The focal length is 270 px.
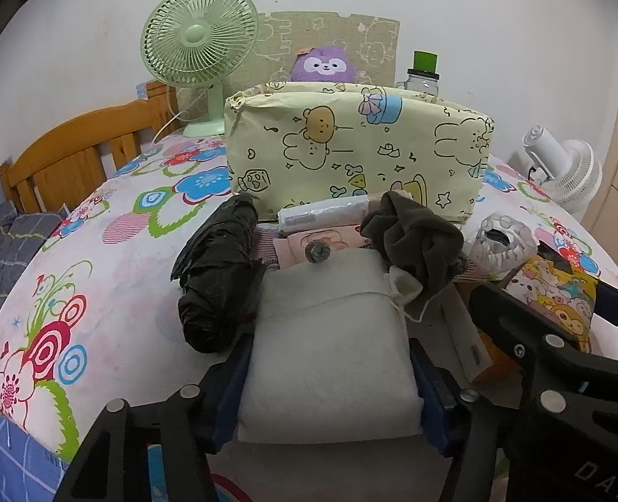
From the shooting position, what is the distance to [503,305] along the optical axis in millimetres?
80

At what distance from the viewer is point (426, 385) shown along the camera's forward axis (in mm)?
75

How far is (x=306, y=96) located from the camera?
0.146m

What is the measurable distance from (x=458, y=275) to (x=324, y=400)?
0.093 metres

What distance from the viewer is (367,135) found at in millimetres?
163

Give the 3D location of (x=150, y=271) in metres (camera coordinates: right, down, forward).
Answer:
(-0.114, 0.013, 0.170)

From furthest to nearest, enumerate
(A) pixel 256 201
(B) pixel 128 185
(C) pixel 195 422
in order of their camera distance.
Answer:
(B) pixel 128 185
(A) pixel 256 201
(C) pixel 195 422

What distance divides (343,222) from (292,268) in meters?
0.066

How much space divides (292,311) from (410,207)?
74 mm

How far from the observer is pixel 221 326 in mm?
110

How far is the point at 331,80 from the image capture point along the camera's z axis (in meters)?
0.482

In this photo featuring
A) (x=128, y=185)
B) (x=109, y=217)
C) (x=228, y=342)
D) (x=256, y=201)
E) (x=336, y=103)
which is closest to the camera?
(x=228, y=342)

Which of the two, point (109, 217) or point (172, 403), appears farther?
point (109, 217)

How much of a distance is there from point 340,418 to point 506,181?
408 millimetres

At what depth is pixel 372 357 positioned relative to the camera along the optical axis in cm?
8.8

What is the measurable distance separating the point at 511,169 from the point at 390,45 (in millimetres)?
429

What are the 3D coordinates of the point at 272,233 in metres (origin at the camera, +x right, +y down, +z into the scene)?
(-0.027, -0.013, 0.198)

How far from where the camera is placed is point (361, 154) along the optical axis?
0.172 metres

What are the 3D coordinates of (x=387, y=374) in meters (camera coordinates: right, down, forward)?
(0.026, 0.042, 0.083)

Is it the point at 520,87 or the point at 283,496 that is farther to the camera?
the point at 520,87

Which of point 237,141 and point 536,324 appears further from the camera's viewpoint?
point 237,141

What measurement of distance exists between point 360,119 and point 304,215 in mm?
74

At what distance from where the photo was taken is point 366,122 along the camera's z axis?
0.516 ft
